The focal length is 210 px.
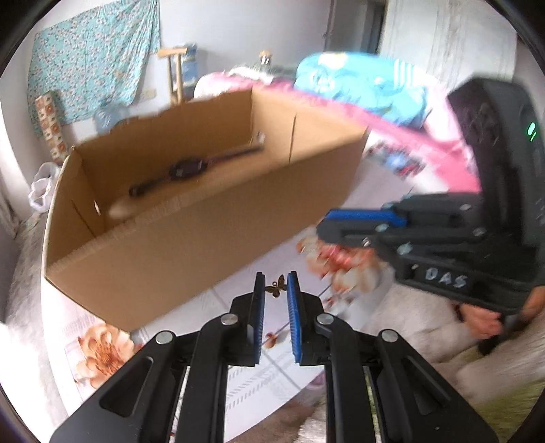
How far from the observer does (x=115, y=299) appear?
107mm

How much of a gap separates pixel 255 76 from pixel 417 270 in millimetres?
879

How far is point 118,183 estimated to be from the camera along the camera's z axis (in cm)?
24.1

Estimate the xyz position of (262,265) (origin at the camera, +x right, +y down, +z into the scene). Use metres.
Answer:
(-0.010, 0.035, 0.204)

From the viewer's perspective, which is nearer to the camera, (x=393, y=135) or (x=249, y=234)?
(x=249, y=234)

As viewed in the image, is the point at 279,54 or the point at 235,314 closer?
the point at 235,314

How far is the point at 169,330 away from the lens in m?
0.152

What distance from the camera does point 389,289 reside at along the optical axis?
19.2 centimetres

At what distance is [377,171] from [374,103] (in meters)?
0.411

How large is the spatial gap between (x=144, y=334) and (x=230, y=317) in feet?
0.433

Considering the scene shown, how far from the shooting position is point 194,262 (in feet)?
0.458

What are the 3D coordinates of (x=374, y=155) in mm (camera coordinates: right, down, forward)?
(195, -141, 350)

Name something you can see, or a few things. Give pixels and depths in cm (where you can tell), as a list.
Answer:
- dark wristwatch (189, 169): 27.7 cm
- small gold butterfly charm (278, 286)
- floral cloth (92, 58)
- open cardboard box (191, 235): 11.9 cm

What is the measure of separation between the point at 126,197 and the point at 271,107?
0.255 metres

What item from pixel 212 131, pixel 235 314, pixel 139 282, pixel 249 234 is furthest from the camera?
pixel 212 131

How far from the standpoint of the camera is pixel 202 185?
273 mm

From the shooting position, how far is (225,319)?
0.251ft

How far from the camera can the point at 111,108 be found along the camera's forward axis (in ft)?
3.727
